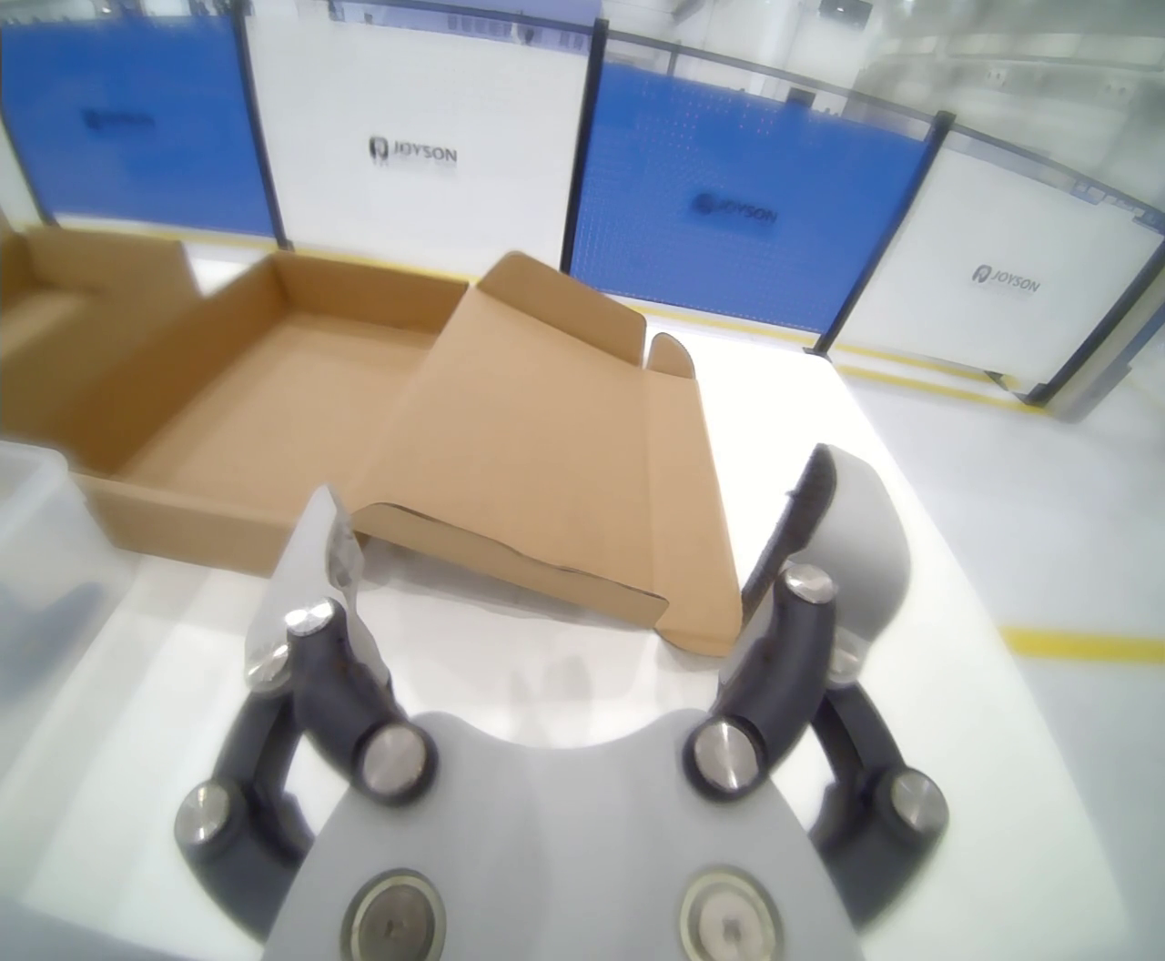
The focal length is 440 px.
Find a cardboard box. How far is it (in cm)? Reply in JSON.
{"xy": [495, 429], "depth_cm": 33.3}
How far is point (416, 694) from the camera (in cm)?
24.2
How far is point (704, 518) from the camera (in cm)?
36.2
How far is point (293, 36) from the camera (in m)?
1.64
